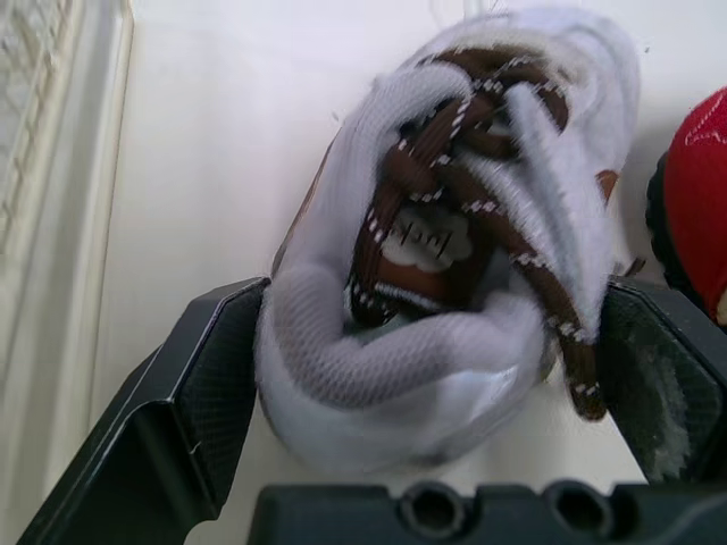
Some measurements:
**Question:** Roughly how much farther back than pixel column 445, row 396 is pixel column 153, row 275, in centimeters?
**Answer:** 5.8 cm

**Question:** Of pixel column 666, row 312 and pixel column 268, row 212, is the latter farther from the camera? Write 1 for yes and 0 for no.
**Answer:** 1

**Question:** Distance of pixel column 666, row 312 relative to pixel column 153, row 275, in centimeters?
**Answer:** 11.8 cm

